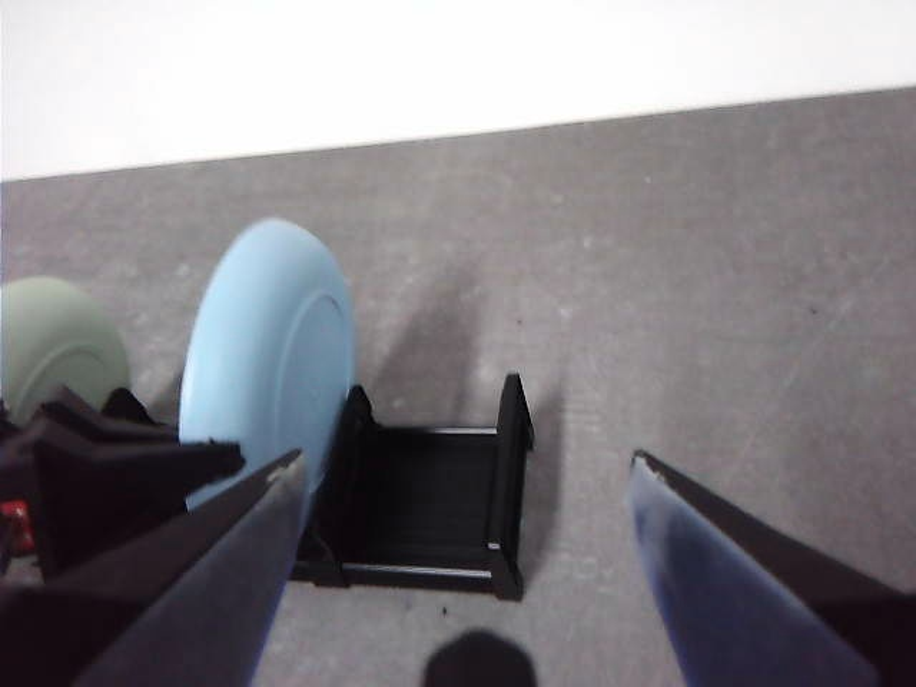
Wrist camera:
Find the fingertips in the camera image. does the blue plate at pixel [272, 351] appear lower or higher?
higher

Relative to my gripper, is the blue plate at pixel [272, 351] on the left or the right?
left

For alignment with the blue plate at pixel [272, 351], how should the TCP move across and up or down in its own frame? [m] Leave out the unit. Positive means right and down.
(-0.095, 0.046)

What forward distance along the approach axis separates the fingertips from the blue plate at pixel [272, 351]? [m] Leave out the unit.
0.176

